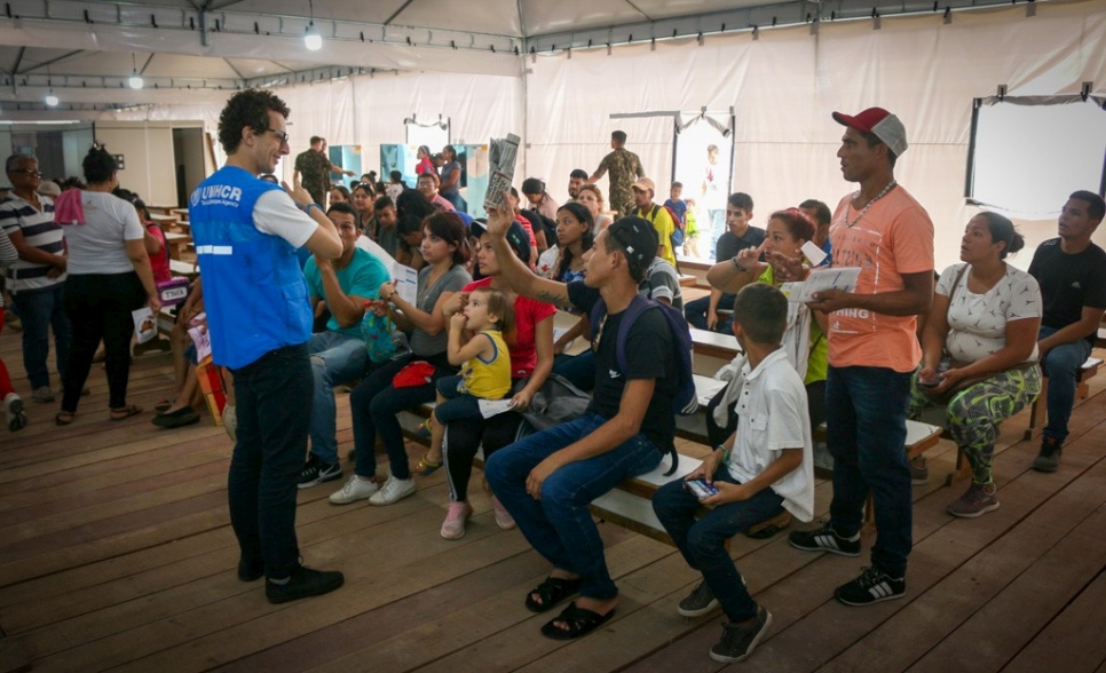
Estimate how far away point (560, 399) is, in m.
3.203
